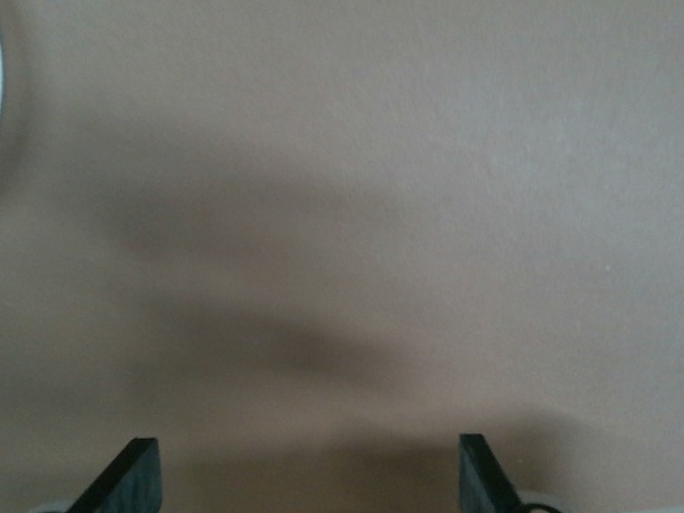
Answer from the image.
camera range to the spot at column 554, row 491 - 0.25 m
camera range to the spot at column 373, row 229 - 0.22 m
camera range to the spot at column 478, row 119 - 0.21 m
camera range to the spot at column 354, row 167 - 0.22 m
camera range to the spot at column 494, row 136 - 0.21 m
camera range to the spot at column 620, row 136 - 0.21 m
